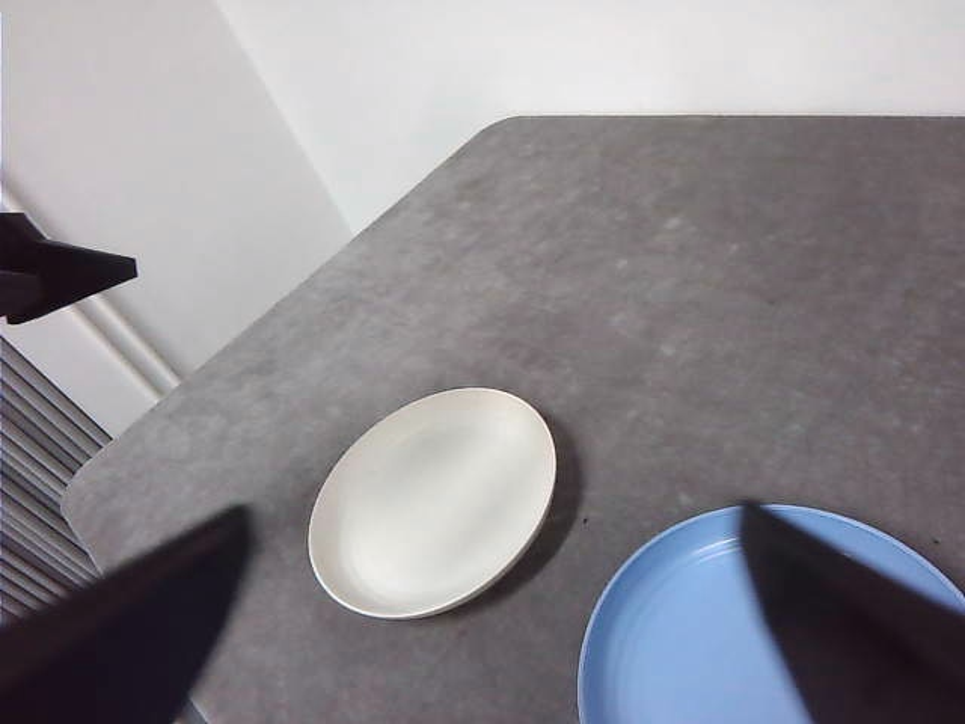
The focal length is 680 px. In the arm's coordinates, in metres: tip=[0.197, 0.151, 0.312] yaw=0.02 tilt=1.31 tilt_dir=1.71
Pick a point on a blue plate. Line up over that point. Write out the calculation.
Blue plate: at (709, 635)
Going straight down, the gripper lands: below the picture
Error right in the picture: about 0.013 m
Error up in the picture: about 0.128 m
Picture right, in the arm's axes = (cos(yaw), sin(yaw)) = (cos(0.02), sin(0.02)) = (1.000, 0.020)
Picture up, in the arm's axes = (-sin(yaw), cos(yaw)) = (-0.020, 1.000)
Move = error right * picture right + error up * picture up = 0.013 * (1.000, 0.020) + 0.128 * (-0.020, 1.000) = (0.010, 0.128) m
Target = tip + move = (0.197, 0.151) + (0.010, 0.128) = (0.207, 0.279) m
Distance to move = sqrt(0.010^2 + 0.128^2) = 0.128 m
Already lined up (within 0.02 m)? 0.128 >= 0.02, so no
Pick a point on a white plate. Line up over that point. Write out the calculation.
White plate: at (436, 496)
Going straight down, the gripper lands: below the picture
Error right in the picture: about -0.162 m
Error up in the picture: about 0.274 m
Picture right, in the arm's axes = (cos(yaw), sin(yaw)) = (cos(0.02), sin(0.02)) = (1.000, 0.020)
Picture up, in the arm's axes = (-sin(yaw), cos(yaw)) = (-0.020, 1.000)
Move = error right * picture right + error up * picture up = -0.162 * (1.000, 0.020) + 0.274 * (-0.020, 1.000) = (-0.167, 0.271) m
Target = tip + move = (0.197, 0.151) + (-0.167, 0.271) = (0.030, 0.422) m
Distance to move = sqrt((-0.167)^2 + 0.271^2) = 0.318 m
Already lined up (within 0.02 m)? 0.318 >= 0.02, so no
